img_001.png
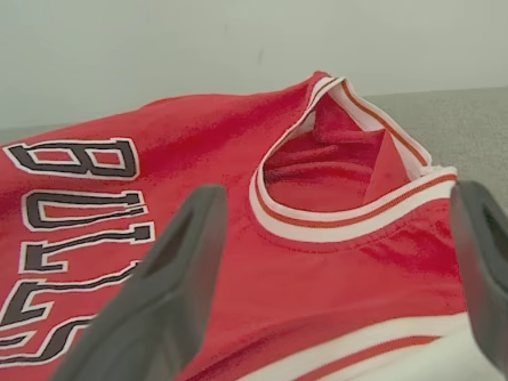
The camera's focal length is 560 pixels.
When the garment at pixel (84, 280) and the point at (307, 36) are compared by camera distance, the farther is the point at (307, 36).
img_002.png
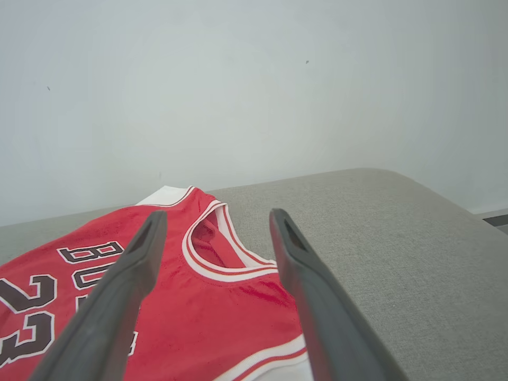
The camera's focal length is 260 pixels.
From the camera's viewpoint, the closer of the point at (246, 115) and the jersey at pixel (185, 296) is the jersey at pixel (185, 296).
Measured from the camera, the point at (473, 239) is 311 mm away.
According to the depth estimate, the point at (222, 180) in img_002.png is 664 mm from the camera.
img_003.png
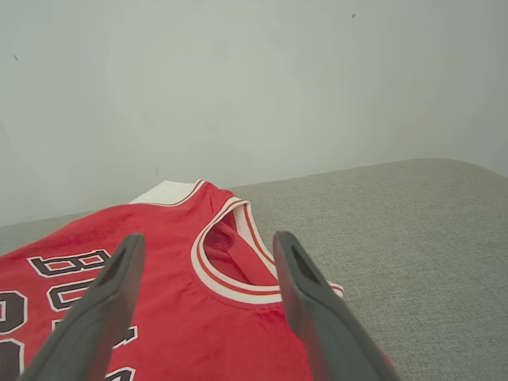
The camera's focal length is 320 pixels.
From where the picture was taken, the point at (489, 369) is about 186 mm away.
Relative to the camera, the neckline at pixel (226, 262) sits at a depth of 278 mm.
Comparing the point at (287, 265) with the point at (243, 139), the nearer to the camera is the point at (287, 265).
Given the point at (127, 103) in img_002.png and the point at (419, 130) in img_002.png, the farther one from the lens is the point at (419, 130) in img_002.png.
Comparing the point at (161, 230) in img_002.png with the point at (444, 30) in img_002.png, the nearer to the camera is the point at (161, 230) in img_002.png.
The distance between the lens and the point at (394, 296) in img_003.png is 241 mm.
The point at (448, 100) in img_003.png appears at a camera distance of 623 mm.
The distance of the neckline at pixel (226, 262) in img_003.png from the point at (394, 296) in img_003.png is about 135 mm.
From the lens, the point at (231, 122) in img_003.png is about 607 mm away.
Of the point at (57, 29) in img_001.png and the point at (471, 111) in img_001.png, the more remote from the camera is the point at (57, 29) in img_001.png.
